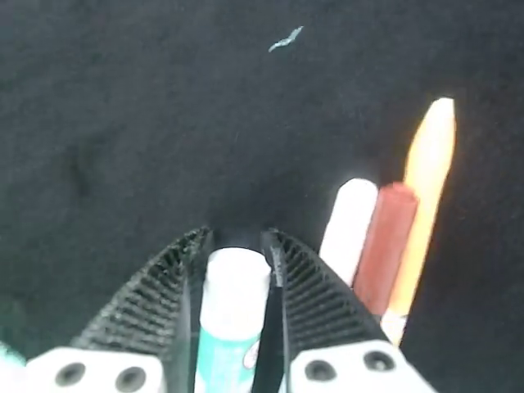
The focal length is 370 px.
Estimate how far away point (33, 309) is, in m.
0.136
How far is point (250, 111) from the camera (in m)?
0.117
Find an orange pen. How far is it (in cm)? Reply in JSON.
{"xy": [426, 156], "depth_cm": 11.9}
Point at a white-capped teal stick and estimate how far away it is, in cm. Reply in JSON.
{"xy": [233, 286], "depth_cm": 12.0}
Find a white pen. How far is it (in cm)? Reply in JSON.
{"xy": [348, 222], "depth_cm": 12.5}
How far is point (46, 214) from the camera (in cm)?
12.7
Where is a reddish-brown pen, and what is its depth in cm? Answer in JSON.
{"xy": [385, 246], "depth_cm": 12.2}
